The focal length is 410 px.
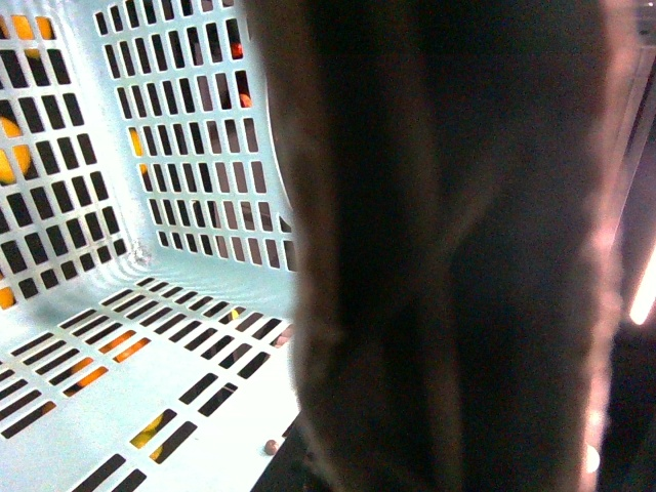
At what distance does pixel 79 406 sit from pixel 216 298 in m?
0.107

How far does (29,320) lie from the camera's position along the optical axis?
10.76 inches

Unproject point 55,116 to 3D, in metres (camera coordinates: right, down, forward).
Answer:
(-0.183, -0.091, 0.273)

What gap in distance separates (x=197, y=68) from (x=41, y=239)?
156 mm

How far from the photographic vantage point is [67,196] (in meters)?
0.286

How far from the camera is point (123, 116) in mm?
295

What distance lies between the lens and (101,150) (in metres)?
0.299

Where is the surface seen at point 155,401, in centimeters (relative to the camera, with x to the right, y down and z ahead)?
(-9.2, 8.0, 21.7)

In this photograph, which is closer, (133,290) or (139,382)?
(139,382)

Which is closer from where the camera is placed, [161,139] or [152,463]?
[152,463]

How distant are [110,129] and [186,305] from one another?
0.463ft

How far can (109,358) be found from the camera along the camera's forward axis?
0.248 meters

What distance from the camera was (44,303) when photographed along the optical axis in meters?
0.281

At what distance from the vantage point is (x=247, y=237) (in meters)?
0.296

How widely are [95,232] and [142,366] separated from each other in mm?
124

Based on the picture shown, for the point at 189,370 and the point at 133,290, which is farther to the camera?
the point at 133,290

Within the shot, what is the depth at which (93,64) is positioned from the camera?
27.9 centimetres

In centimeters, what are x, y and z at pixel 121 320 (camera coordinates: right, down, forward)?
(-14.3, 4.7, 28.2)

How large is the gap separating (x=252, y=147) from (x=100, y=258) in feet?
0.500

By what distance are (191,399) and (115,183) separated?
0.603ft

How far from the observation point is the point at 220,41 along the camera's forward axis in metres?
0.248
